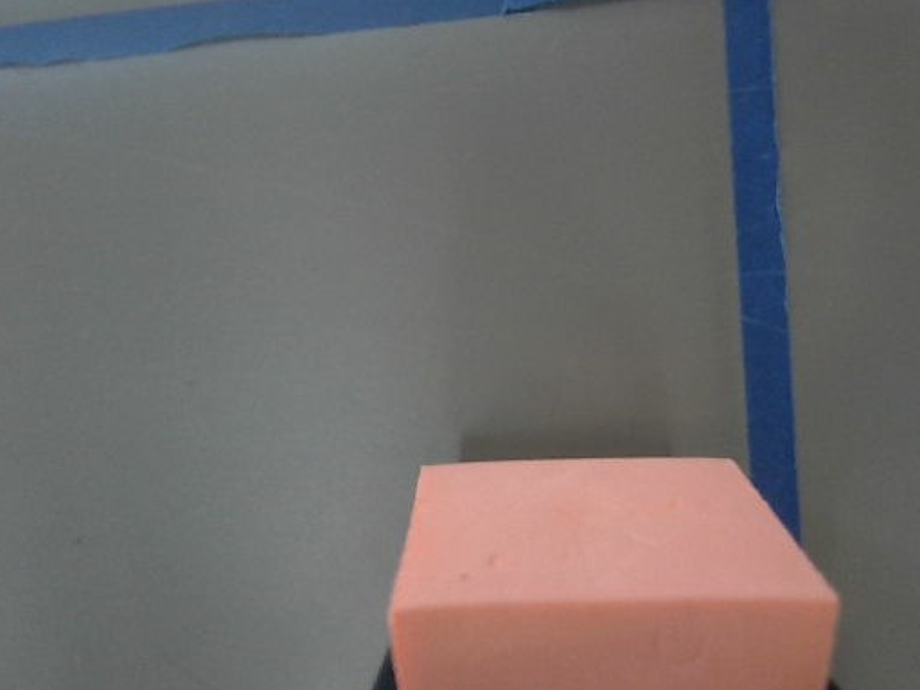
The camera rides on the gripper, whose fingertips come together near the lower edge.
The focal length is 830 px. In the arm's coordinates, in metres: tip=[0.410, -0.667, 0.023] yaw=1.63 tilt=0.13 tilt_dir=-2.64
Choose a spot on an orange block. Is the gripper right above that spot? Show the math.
Orange block: at (613, 622)
Spot straight below the gripper: (588, 657)
Offset right in the image ≈ 0.004 m
Offset up in the image ≈ 0.021 m
Image right, in the arm's axes = (cos(yaw), sin(yaw)) = (cos(1.63), sin(1.63)) = (-0.059, 0.998)
Image up, in the arm's axes = (-sin(yaw), cos(yaw)) = (-0.998, -0.059)
Move = offset right × image right + offset up × image up = 0.004 × (-0.059, 0.998) + 0.021 × (-0.998, -0.059) = (-0.021, 0.003) m
New position = tip + move = (0.410, -0.667) + (-0.021, 0.003) = (0.389, -0.664) m
Length of the move = √((-0.021)² + 0.003²) = 0.021 m
Lined up (within 0.02 m)? 0.021 ≥ 0.02, so no
